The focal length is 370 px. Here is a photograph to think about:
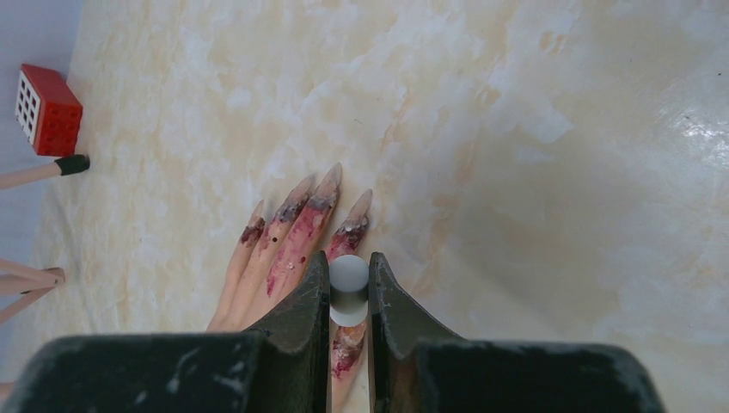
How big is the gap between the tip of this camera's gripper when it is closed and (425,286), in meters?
0.040

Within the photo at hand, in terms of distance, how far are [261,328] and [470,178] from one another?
0.109 metres

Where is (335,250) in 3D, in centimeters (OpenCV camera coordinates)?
(-1.4, 2.0, 17.9)

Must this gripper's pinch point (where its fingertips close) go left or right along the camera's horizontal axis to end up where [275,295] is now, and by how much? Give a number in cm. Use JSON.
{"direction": "left", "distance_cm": 3.9}

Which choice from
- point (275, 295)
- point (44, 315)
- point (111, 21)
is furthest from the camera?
point (44, 315)

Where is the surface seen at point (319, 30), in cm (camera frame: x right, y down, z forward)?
(-2.5, -9.7, 20.1)

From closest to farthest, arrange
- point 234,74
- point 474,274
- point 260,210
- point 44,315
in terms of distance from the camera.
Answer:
point 474,274, point 260,210, point 234,74, point 44,315

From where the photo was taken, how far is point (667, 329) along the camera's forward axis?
11.9 centimetres

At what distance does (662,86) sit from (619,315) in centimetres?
7.7

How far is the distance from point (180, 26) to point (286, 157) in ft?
0.520

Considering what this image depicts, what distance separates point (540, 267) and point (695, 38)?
8.7cm

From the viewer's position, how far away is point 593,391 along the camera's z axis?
32 mm

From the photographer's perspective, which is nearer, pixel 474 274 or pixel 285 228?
pixel 474 274

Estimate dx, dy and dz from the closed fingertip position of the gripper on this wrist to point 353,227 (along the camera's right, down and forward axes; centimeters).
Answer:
(-0.1, -1.2, 3.1)

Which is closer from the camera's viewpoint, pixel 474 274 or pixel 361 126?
pixel 474 274

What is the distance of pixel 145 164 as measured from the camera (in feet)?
1.051

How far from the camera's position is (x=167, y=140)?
29.8 centimetres

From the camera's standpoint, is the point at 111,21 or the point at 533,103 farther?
the point at 111,21

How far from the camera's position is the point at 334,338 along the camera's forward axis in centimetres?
18.0

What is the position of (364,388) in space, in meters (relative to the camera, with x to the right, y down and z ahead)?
(0.000, 0.092, 0.190)

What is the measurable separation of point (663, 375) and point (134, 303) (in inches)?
15.09

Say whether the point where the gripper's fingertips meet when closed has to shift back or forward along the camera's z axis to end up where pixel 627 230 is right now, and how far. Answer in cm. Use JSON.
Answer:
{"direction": "back", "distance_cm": 2.4}

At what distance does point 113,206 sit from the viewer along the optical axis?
0.362m

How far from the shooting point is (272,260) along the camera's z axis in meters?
0.188

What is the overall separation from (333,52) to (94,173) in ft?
1.086

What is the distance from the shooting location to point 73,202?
42.5cm

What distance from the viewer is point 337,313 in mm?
130
